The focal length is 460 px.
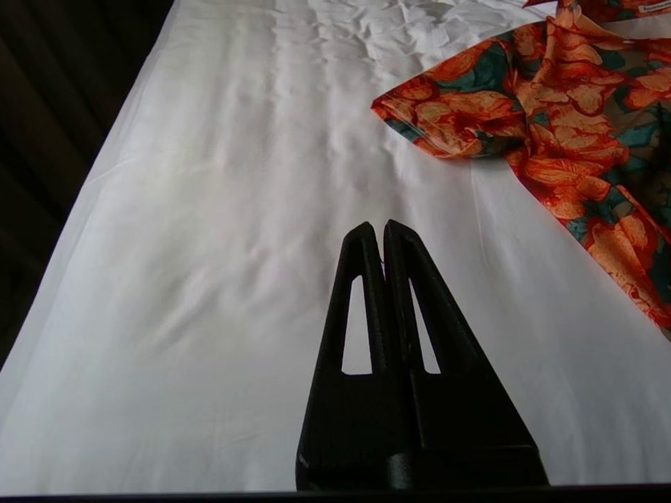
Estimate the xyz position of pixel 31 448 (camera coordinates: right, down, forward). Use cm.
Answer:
(-17.8, 11.5, 26.3)

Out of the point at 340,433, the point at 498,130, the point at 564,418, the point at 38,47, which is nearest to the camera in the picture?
the point at 340,433

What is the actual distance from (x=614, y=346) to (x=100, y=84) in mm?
1681

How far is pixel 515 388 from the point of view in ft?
0.910

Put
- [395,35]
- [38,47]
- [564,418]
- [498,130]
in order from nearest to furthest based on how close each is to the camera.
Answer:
1. [564,418]
2. [498,130]
3. [395,35]
4. [38,47]

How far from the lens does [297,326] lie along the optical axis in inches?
12.38

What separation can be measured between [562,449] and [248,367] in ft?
0.633

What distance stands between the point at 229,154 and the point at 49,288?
0.206 m

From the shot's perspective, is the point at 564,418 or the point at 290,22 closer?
the point at 564,418

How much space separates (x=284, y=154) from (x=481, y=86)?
9.25 inches

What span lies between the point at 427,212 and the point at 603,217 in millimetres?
135

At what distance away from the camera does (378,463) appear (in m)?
0.071

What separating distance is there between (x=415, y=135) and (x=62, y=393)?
374 millimetres

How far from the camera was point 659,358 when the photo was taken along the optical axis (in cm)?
28.4

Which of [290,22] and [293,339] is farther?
[290,22]

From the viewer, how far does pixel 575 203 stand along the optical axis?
351mm

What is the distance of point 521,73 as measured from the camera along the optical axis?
1.709 feet

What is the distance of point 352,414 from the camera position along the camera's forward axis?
79 millimetres

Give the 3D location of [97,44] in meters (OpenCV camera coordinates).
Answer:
(-0.793, -0.691, 1.515)

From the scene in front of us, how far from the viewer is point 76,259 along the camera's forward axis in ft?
1.202

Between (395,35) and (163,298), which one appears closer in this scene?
(163,298)

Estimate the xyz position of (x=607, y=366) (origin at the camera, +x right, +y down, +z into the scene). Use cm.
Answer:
(17.2, 7.3, 28.4)

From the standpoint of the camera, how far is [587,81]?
479mm
